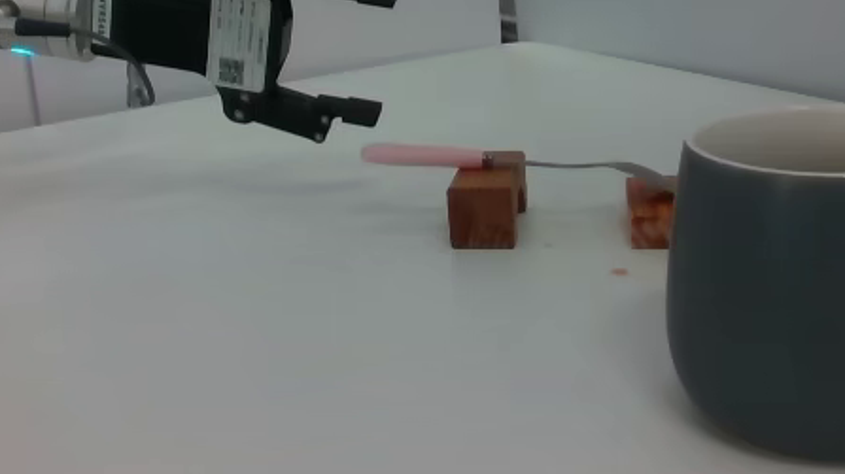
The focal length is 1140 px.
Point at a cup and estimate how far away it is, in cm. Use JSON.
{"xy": [828, 308], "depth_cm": 31.5}
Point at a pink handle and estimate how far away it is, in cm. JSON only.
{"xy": [392, 155], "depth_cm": 58.2}
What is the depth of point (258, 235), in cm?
56.9
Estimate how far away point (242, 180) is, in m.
0.667
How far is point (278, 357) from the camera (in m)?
0.427
